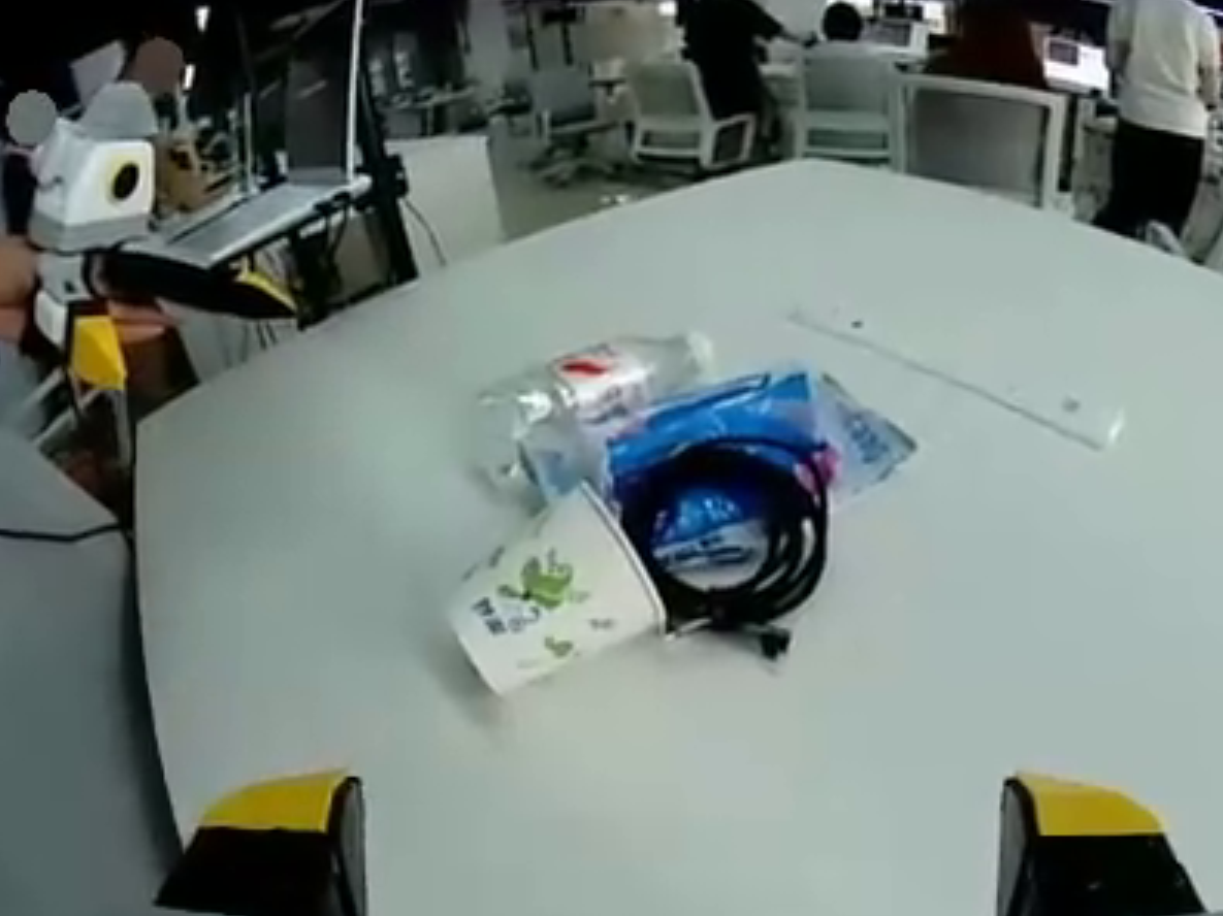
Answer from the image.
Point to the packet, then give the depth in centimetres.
column 797, row 431, 36.6 centimeters
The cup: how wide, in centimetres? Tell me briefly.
The real width of the cup is roughly 5.6 centimeters.
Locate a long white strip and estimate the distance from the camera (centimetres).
column 955, row 379, 45.9 centimeters
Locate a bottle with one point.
column 586, row 382
